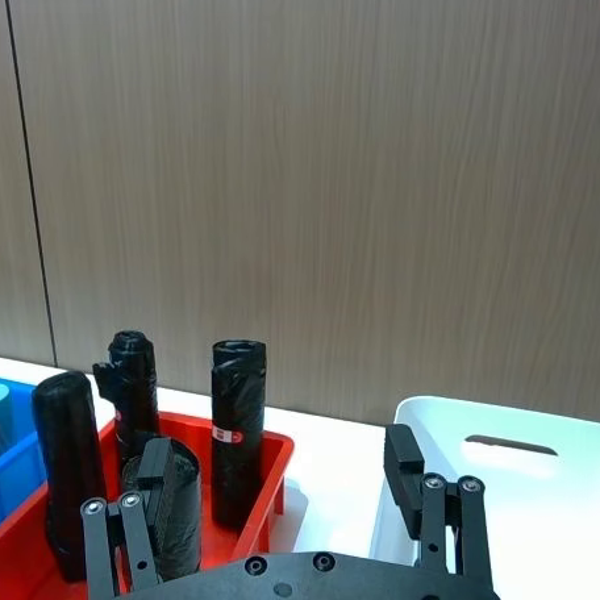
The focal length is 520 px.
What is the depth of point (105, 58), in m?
0.590
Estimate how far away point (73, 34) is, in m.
0.592
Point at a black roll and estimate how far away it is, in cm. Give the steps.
Pixel: (63, 412)
Edges: (48, 479), (101, 473)
Apparent size = sqrt((101 - 48)^2 + (479 - 473)^2) = 53 px
True size ≈ 3.7 cm
Distance = focal length * true size / apparent size = 520 * 3.7 / 53 = 36.3 cm
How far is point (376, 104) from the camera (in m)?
0.516
